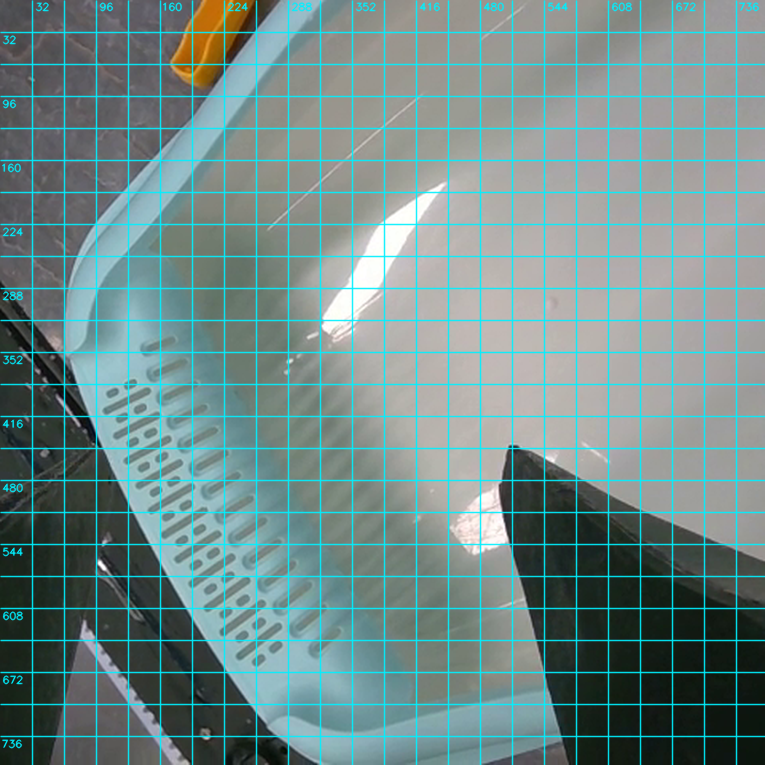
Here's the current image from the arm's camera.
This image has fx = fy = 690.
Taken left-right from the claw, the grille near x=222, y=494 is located 4.3 cm to the left.
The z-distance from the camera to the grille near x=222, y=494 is 34.9 cm.
